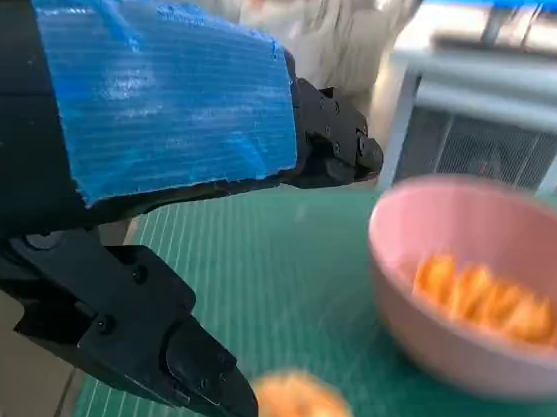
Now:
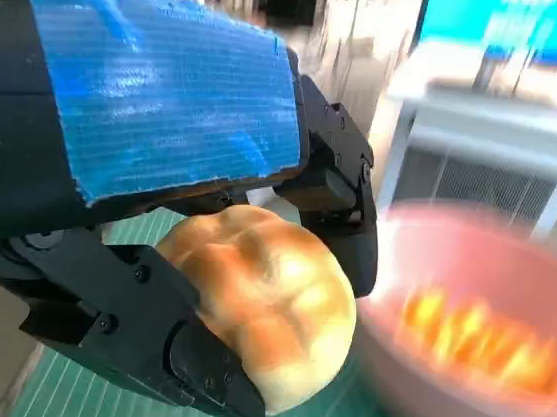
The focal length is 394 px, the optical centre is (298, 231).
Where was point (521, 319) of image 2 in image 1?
[523, 276]
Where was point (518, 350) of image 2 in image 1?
[519, 305]
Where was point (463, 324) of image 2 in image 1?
[471, 283]
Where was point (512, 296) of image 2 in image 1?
[516, 255]
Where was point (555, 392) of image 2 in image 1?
[550, 342]
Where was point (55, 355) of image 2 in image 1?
hidden
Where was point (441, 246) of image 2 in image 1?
[450, 211]
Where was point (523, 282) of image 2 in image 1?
[526, 243]
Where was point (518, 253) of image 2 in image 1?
[522, 216]
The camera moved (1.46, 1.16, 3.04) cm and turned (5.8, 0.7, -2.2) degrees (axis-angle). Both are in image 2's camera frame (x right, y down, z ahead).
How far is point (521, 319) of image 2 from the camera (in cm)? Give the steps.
Same point in image 1: (523, 276)
Lens distortion: small
Corrected for the turn = (523, 276) rotated by (-5.8, -0.7, 2.2) degrees = (518, 325)
Shift in y = 325 - 319 = 6 px, too small to triangulate
Depth ≈ 31.8 cm
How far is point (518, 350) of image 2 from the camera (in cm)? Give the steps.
Same point in image 1: (519, 305)
Lens distortion: small
Corrected for the turn = (519, 305) rotated by (-5.8, -0.7, 2.2) degrees = (514, 355)
Shift in y = 355 - 350 = 5 px, too small to triangulate
Depth ≈ 25.2 cm
